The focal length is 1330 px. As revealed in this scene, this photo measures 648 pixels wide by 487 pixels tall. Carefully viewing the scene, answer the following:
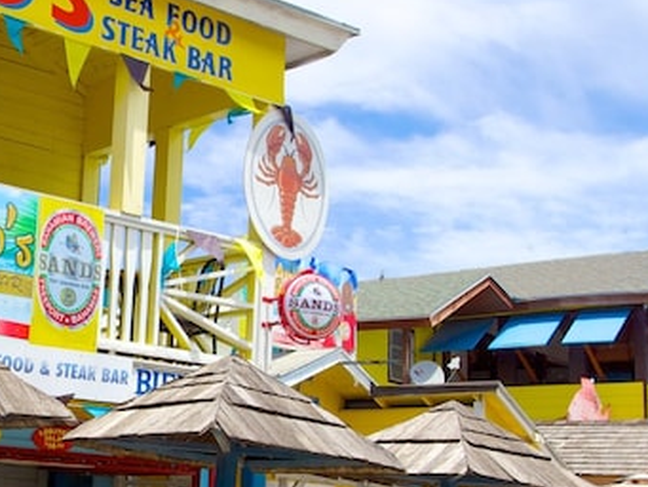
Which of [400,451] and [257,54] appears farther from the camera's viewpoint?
[257,54]

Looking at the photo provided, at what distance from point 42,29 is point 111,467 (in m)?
4.17

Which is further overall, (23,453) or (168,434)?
(23,453)

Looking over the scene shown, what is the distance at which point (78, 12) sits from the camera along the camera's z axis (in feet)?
33.5

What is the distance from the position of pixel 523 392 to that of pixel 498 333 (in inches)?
53.5

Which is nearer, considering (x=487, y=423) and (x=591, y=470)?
(x=487, y=423)

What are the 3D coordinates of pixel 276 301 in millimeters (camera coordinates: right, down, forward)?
(-392, 471, 10920)

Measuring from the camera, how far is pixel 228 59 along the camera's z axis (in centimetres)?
1137

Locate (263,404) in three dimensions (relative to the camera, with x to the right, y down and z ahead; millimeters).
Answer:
(-330, 864, 7219)

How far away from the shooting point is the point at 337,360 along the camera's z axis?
11604mm

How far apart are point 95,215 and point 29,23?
155cm

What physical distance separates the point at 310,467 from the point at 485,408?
7356mm

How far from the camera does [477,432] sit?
32.9ft

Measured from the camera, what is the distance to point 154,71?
12.0 m

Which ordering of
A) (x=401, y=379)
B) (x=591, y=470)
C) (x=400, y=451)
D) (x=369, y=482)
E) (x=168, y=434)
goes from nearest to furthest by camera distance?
1. (x=168, y=434)
2. (x=400, y=451)
3. (x=369, y=482)
4. (x=591, y=470)
5. (x=401, y=379)

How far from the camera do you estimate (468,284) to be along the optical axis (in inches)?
1242

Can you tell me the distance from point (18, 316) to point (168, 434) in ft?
9.07

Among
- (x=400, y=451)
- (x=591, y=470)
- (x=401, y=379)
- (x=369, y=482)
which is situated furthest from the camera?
(x=401, y=379)

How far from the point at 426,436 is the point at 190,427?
349 cm

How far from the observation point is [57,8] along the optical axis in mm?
10083

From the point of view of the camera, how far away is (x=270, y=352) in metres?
11.1

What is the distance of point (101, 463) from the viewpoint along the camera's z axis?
11864mm

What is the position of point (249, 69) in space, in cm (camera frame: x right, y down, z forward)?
(-64, -149, 1152)
